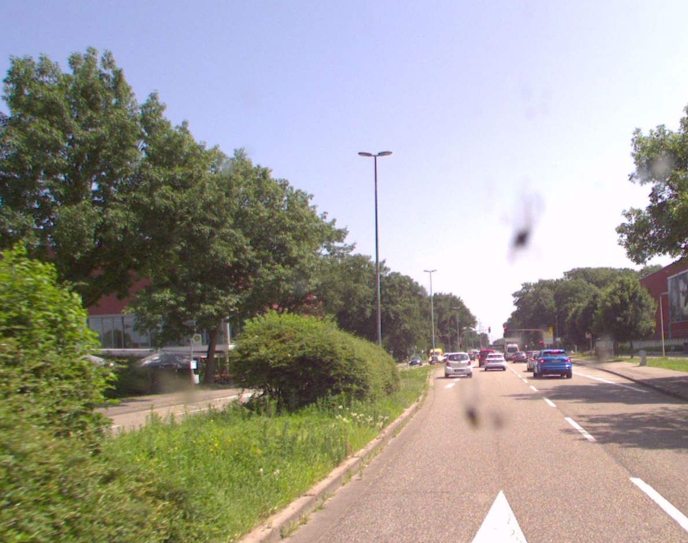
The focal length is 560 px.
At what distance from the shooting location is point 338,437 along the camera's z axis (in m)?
7.95

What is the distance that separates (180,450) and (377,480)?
7.01 ft

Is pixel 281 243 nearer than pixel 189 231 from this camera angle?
No

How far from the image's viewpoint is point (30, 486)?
2.64m

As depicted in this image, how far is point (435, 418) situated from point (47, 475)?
10404 mm

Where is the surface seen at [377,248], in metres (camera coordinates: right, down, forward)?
(1.66, -0.94, 25.17)

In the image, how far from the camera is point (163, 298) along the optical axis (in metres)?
34.0

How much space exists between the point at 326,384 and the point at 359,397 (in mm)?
967

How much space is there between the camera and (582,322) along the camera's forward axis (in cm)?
6505

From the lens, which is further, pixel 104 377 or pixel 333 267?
pixel 333 267

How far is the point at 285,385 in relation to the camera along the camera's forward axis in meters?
11.5

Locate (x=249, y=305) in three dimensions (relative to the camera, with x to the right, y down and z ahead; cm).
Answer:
(-619, 261, 4358)

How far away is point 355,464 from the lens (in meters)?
7.13

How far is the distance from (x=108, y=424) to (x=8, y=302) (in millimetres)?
931

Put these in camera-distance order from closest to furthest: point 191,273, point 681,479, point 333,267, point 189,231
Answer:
point 681,479
point 189,231
point 191,273
point 333,267

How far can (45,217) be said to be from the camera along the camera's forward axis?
25.6m

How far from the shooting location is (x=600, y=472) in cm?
619

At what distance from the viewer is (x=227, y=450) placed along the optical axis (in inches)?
226

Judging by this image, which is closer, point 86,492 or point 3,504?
point 3,504

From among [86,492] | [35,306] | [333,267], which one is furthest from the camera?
[333,267]

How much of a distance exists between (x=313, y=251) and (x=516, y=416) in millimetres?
32411

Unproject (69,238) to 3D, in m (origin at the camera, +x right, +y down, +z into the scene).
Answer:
(-9.10, -0.94, 23.14)

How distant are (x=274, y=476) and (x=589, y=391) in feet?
54.8
